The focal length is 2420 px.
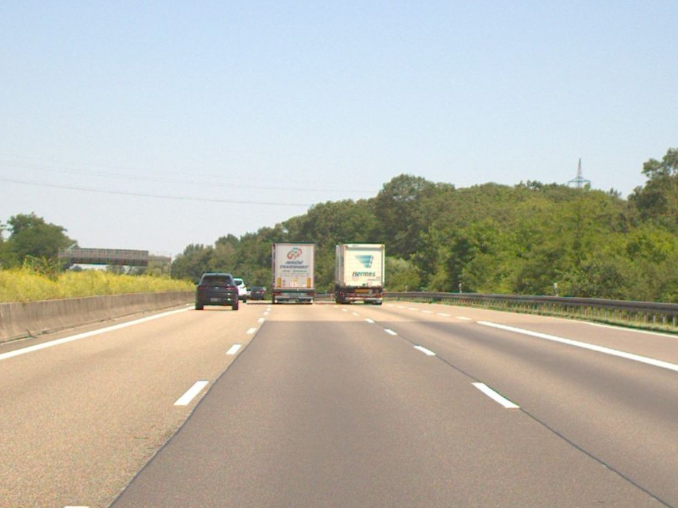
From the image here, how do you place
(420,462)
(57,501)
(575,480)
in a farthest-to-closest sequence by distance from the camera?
(420,462) → (575,480) → (57,501)

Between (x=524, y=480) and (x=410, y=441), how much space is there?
3851 mm

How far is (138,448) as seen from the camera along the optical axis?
67.4 ft

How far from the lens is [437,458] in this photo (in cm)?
1978

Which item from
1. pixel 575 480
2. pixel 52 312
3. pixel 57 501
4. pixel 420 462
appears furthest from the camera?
pixel 52 312

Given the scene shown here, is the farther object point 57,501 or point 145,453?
point 145,453

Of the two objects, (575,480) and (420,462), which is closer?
(575,480)

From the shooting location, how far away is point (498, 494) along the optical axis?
16823mm

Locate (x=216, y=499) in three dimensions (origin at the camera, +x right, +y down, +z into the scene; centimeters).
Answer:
(-81, 161, 1604)

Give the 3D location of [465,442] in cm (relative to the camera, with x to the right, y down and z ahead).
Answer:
(111, 165, 2123)

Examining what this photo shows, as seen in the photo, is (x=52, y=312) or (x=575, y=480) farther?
(x=52, y=312)

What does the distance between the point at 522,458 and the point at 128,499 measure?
4864mm

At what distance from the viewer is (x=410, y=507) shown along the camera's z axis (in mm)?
15695

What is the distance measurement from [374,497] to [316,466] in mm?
2643

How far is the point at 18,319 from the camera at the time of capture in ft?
174

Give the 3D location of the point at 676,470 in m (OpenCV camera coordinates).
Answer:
(2.61, 1.66, 18.64)

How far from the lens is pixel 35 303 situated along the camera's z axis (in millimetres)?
56395

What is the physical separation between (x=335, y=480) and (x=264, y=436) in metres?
4.54

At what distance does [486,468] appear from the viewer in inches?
740

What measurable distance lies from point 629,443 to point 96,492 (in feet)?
22.1

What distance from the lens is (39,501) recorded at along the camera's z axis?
15.7m

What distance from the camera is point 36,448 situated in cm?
2050

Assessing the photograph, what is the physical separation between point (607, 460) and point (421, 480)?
2.60 metres
